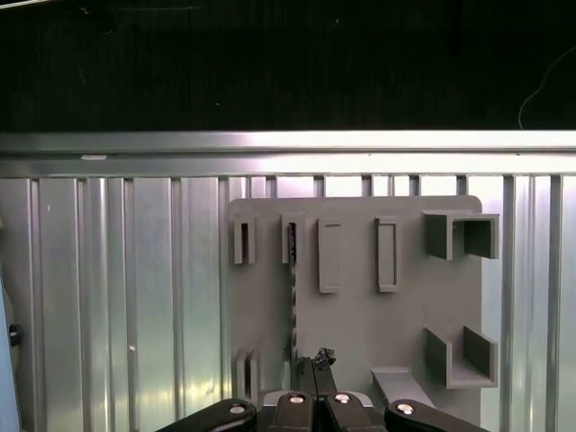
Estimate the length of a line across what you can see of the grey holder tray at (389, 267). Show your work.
Real size ≈ 20.6 cm
Edges: (230, 309), (480, 309)
Size in pixels = 480 - 230 = 250 px
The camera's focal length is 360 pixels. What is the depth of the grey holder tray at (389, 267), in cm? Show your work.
Depth = focal length × real size / size in pixels = 360 × 20.6 / 250 = 29.7 cm
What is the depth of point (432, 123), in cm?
108.8
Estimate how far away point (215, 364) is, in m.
0.301
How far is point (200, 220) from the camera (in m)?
0.296
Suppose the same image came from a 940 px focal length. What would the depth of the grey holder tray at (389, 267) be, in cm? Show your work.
Depth = focal length × real size / size in pixels = 940 × 20.6 / 250 = 77.5 cm
